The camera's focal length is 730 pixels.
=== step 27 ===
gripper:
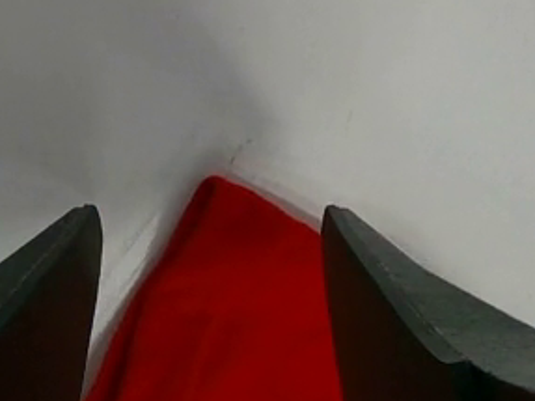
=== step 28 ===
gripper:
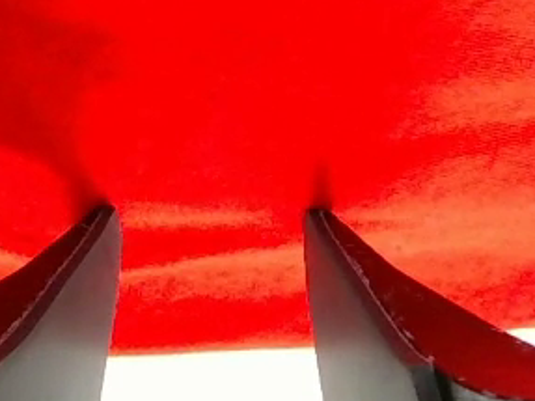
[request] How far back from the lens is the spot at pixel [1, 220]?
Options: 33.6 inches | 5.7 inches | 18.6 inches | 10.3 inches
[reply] 5.7 inches
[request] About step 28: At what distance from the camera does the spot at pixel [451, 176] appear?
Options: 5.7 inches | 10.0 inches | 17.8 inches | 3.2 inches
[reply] 5.7 inches
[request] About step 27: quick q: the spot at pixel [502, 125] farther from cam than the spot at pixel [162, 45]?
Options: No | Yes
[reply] Yes
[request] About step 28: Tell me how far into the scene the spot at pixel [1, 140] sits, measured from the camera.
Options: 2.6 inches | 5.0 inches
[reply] 5.0 inches
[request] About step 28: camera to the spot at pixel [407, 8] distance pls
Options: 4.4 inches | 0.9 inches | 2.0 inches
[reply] 4.4 inches
